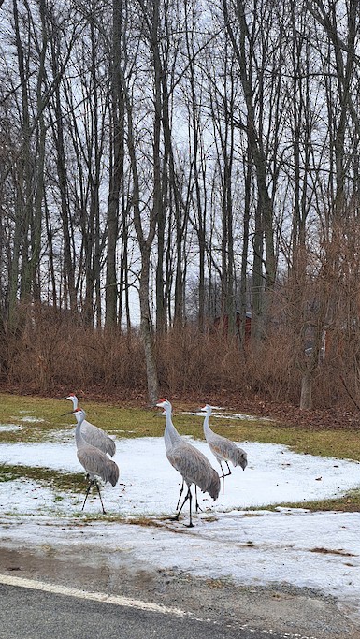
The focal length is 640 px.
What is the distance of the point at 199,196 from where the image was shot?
39.6 metres

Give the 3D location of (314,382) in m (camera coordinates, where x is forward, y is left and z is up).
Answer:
(18.12, -3.84, -1.81)

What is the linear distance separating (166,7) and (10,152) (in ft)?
27.8

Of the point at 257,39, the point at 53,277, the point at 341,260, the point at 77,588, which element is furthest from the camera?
the point at 53,277

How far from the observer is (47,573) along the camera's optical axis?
4941 mm

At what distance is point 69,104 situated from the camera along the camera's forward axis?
36503 mm

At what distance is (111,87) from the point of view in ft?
89.2

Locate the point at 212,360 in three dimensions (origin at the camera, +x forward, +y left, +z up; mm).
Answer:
(22625, -1162, -1487)

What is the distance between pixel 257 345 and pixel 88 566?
1736cm

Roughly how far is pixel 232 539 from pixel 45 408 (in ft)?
43.3

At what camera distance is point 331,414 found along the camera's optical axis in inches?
665

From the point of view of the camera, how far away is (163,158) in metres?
29.1

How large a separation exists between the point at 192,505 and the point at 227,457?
130 cm

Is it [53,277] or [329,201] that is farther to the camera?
[53,277]

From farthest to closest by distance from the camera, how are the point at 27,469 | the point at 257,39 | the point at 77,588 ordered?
the point at 257,39
the point at 27,469
the point at 77,588

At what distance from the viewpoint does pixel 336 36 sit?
20981 mm

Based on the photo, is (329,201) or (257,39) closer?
(329,201)

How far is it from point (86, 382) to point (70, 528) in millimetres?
17132

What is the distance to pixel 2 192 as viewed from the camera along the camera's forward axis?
91.1 feet

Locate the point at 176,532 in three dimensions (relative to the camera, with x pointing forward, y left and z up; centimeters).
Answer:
(634, 4, -217)

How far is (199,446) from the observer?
12.3m

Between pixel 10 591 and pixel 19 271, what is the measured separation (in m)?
25.8

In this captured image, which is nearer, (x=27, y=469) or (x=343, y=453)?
(x=27, y=469)
